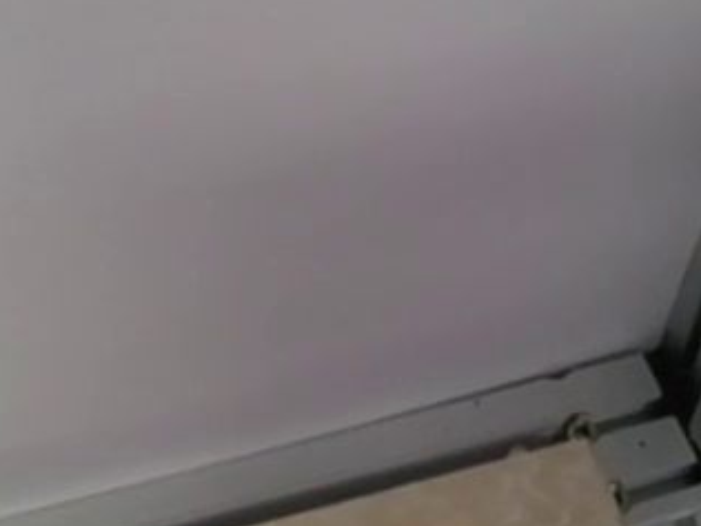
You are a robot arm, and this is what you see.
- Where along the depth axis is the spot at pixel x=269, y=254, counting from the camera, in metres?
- around 0.32 m
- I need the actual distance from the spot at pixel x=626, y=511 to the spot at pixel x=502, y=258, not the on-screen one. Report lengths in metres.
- around 0.11 m
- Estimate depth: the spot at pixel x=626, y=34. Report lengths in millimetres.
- around 296 mm
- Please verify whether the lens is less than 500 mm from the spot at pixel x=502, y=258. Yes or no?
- yes
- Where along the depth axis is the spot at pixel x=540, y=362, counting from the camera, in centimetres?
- around 41 cm
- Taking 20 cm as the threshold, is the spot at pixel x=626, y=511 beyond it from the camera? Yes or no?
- yes
